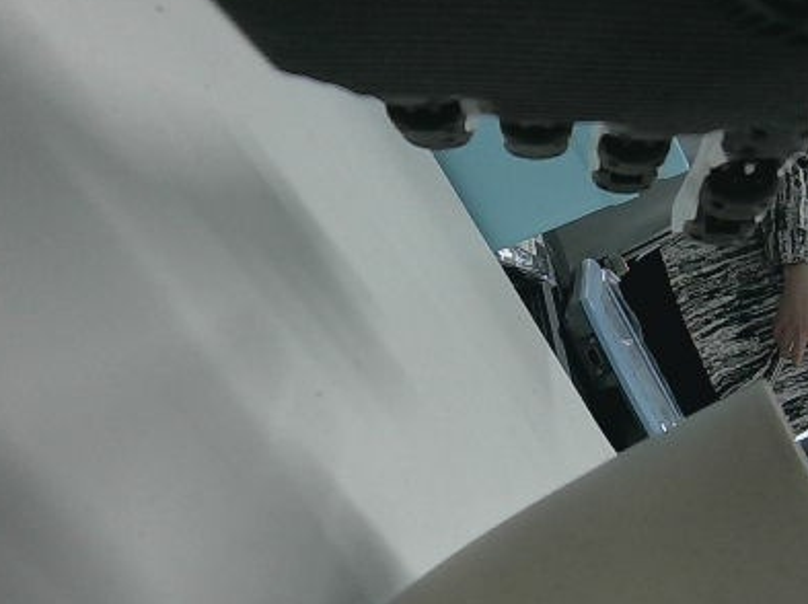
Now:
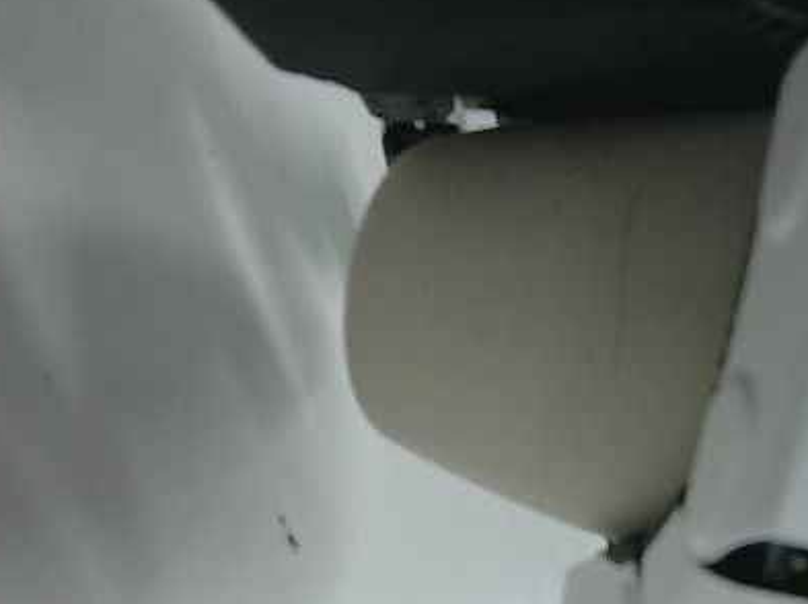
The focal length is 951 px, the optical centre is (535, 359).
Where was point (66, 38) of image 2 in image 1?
[217, 382]
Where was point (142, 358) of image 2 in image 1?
[355, 603]
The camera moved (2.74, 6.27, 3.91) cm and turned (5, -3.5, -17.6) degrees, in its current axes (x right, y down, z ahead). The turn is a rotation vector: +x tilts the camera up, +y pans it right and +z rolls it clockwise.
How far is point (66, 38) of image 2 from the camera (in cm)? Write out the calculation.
Match in image 1: (217, 382)
Lens distortion: small
With the camera's turn undone = (217, 382) rotated by (-5, 3.5, 17.6) degrees = (274, 376)
Shift in y = 376 − 38 = 338 px
Pixels from centre = 376 − 359 = 17 px
Depth = (focal length × move down − pixels from centre × move ahead) / shift = (951 × 6.27 − 17 × 3.91) / 338 = (5962.77 − 66.47) / 338 = 5896.3 / 338 = 17.4 cm
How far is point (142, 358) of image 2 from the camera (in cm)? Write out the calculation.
Match in image 1: (355, 603)
Lens distortion: small
With the camera's turn undone = (355, 603) rotated by (-5, 3.5, 17.6) degrees = (332, 630)
Shift in y = 630 − 358 = 272 px
Pixels from centre = 630 − 359 = 271 px
Depth = (focal length × move down − pixels from centre × move ahead) / shift = (951 × 6.27 − 271 × 3.91) / 272 = (5962.77 − 1059.61) / 272 = 4903.16 / 272 = 18.0 cm
